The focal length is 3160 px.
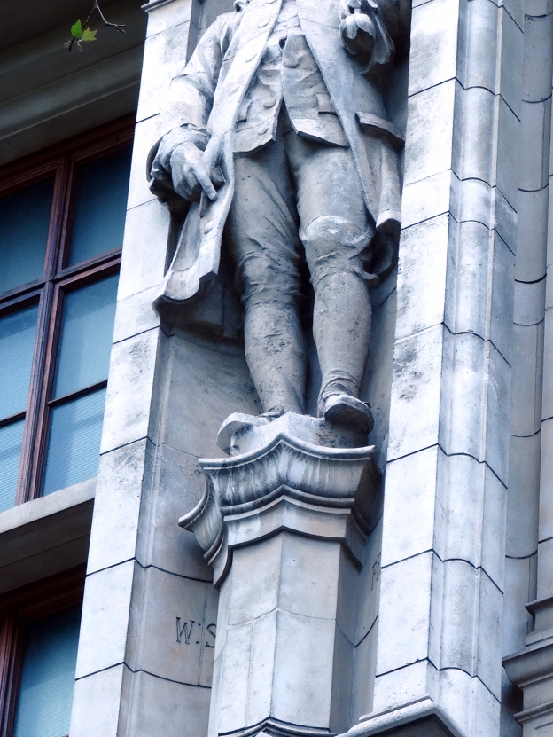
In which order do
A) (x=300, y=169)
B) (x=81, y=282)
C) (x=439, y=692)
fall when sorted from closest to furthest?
(x=439, y=692) → (x=300, y=169) → (x=81, y=282)

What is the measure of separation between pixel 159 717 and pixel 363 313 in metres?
2.17

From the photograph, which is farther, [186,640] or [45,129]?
[45,129]

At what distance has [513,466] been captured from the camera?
14.6 m

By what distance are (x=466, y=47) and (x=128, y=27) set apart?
4110 millimetres

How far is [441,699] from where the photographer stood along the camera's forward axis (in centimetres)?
1322

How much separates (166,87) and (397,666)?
15.3ft

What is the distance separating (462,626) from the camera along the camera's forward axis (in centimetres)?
1346

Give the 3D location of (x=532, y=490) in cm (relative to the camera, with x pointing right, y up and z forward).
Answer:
(118, -56, 1454)

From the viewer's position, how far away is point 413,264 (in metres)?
14.7

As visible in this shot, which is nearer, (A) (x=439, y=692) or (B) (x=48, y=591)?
(A) (x=439, y=692)

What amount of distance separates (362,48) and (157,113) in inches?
55.3

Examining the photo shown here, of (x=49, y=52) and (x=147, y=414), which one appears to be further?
(x=49, y=52)

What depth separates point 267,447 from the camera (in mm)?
14435

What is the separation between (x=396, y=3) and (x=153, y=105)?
5.26 feet

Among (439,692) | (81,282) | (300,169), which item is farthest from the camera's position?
(81,282)

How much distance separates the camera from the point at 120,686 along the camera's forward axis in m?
14.4

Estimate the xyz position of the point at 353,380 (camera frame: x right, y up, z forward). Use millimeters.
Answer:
(358, -58, 14755)

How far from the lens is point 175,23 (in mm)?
17324

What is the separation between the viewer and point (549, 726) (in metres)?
13.6

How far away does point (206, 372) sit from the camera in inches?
617

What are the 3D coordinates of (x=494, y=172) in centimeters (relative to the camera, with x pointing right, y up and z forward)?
(104, 94, 1510)

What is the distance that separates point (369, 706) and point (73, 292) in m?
5.49
